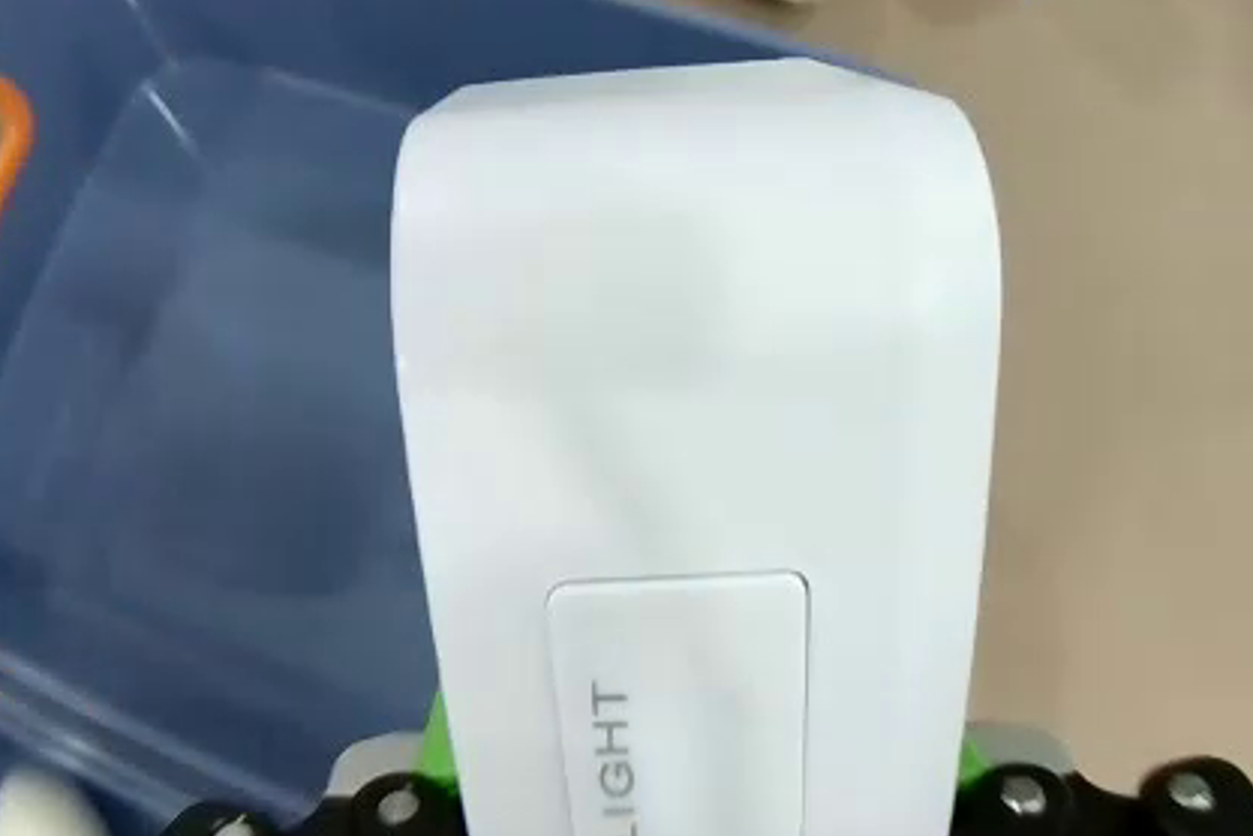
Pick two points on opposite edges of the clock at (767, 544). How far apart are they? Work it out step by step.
True span: about 4.7 cm
Edge pixels: (423, 571), (984, 527)
Apparent span = sqrt((984 - 423)^2 + (571 - 527)^2) = 563 px
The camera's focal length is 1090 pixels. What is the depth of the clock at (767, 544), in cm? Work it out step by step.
Depth = focal length * true span / apparent span = 1090 * 4.7 / 563 = 9.1 cm
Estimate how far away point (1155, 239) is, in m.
0.36
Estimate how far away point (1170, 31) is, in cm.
38.3
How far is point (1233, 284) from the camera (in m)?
0.35
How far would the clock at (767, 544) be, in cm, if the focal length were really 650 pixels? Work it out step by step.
Depth = focal length * true span / apparent span = 650 * 4.7 / 563 = 5.4 cm
